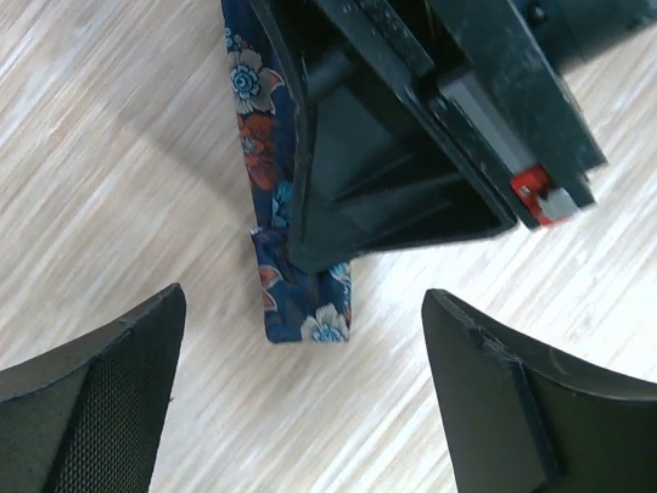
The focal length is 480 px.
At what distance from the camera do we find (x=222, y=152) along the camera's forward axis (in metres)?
0.183

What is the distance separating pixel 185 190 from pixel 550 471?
0.151 m

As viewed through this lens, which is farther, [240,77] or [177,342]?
[240,77]

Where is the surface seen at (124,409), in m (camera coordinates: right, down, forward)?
(-0.041, 0.033, 0.096)

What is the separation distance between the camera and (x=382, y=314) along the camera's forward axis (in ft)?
0.654

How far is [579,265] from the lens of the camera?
0.683 feet

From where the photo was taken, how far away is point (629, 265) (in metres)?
0.211

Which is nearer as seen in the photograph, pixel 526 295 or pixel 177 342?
pixel 177 342

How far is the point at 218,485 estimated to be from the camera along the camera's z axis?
19.8 centimetres

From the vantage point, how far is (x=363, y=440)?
0.205m

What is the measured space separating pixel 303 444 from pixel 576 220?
150 millimetres

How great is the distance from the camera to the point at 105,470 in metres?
0.087

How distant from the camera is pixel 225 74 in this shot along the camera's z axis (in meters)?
0.179

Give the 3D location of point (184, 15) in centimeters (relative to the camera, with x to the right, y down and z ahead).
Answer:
(-5.4, -8.7, 17.4)

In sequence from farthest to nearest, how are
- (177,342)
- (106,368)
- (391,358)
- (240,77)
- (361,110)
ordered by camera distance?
1. (391,358)
2. (240,77)
3. (177,342)
4. (361,110)
5. (106,368)

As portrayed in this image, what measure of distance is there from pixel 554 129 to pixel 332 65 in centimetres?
4.6

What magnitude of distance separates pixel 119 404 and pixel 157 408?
2.5 centimetres

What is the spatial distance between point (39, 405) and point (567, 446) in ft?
0.242

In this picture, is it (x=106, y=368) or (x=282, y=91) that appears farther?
(x=282, y=91)

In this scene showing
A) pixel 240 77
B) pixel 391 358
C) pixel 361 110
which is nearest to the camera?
pixel 361 110

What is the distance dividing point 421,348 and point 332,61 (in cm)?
13.9

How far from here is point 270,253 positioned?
175mm

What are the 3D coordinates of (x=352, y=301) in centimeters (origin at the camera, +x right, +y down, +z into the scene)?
(1.0, 2.2, 19.7)
